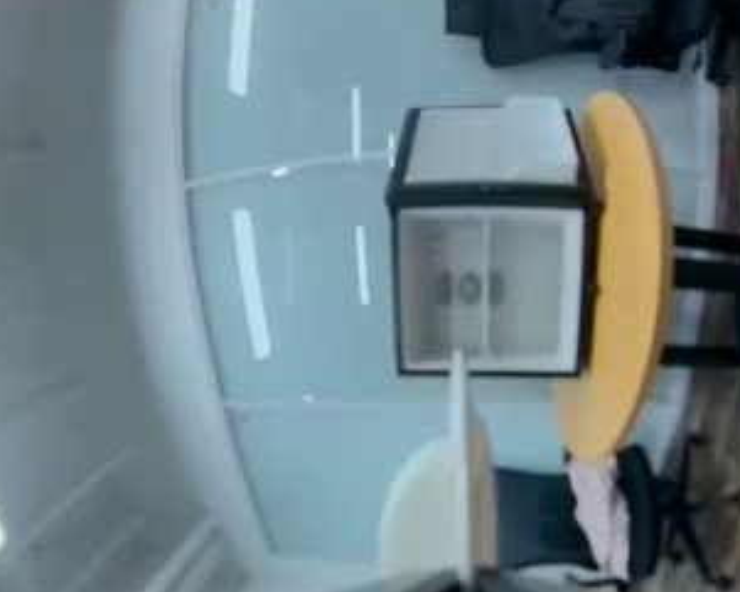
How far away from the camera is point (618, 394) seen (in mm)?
568

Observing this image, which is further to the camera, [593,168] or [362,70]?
[362,70]

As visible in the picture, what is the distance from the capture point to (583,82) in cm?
123.0

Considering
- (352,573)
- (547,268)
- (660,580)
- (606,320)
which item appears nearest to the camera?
(606,320)

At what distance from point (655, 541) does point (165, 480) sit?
269.8cm

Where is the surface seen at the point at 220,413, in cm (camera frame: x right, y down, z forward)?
(-81.6, 58.6, 191.2)

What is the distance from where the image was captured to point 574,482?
1270mm

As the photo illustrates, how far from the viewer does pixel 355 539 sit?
1.83 metres

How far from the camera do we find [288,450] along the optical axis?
183.1 centimetres

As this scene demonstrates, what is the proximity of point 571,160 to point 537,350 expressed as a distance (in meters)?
0.49

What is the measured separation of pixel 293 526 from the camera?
6.341ft

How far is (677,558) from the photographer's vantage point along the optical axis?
0.99 meters

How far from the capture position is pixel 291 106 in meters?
1.57

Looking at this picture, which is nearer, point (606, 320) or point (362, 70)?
point (606, 320)

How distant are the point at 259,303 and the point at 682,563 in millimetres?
2308

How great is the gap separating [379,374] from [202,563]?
5.592 feet

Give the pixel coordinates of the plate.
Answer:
[465,490]

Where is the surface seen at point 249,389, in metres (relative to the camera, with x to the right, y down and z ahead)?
(-0.612, 0.442, 1.838)
